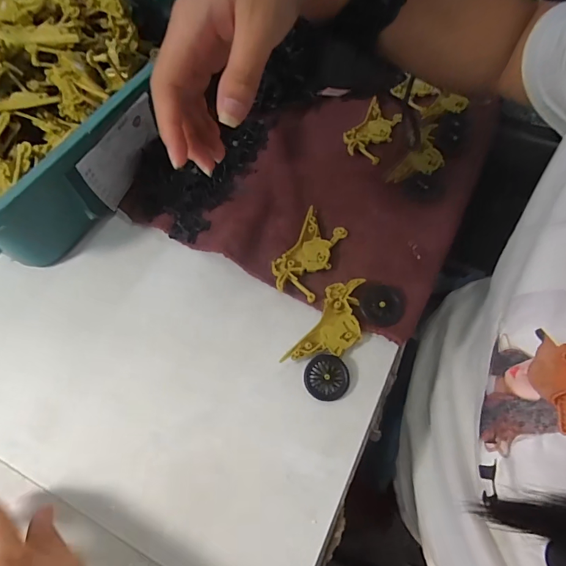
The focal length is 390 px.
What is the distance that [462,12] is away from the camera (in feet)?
0.962

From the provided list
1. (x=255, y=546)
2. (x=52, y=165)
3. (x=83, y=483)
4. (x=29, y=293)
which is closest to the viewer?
(x=255, y=546)

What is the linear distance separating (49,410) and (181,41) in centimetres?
31.0

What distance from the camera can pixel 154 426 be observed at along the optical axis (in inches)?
12.85

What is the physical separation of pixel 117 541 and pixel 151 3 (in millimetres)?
574

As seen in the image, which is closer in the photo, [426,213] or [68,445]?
[68,445]

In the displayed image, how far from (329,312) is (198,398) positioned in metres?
0.138

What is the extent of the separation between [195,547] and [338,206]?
13.23 inches

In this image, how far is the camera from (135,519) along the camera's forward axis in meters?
0.291

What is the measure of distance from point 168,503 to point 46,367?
0.172m

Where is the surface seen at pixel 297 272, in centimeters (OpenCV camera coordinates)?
(1.4, -1.0, 37.7)

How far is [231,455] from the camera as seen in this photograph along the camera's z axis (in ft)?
1.014

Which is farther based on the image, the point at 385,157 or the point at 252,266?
the point at 385,157

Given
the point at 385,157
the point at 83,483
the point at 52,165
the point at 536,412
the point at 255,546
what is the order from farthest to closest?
the point at 385,157 → the point at 52,165 → the point at 83,483 → the point at 255,546 → the point at 536,412

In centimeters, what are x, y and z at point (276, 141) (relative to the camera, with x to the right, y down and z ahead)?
(-0.7, -17.0, 47.0)

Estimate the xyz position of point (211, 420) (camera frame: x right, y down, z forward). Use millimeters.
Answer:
(-60, 116, 325)

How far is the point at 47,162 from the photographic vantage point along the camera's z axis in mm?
342

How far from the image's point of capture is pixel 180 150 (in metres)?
0.238

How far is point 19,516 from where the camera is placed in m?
0.295

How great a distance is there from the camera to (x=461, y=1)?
288 millimetres

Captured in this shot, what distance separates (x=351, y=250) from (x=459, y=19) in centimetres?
20.6

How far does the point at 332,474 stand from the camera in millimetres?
303

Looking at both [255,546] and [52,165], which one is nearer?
[255,546]
